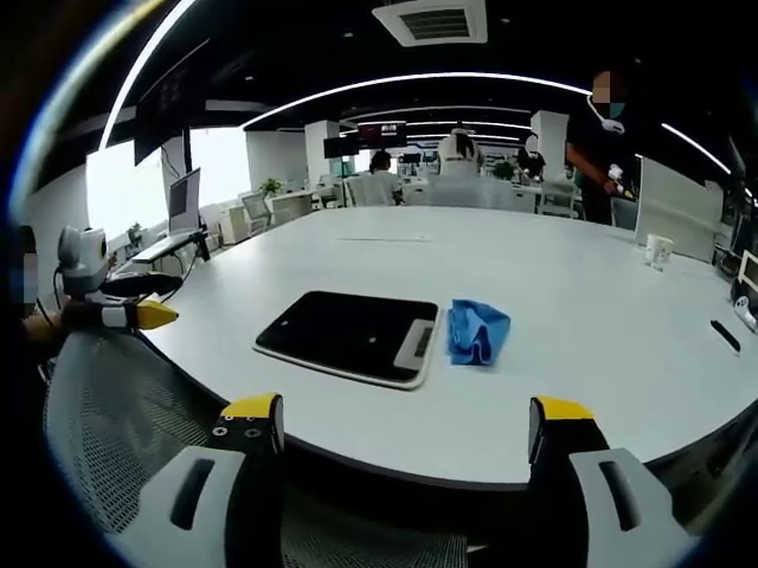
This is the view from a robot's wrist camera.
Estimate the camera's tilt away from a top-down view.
64°.
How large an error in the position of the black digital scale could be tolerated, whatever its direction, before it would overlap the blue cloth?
1.6 cm.
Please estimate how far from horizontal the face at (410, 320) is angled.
1°.
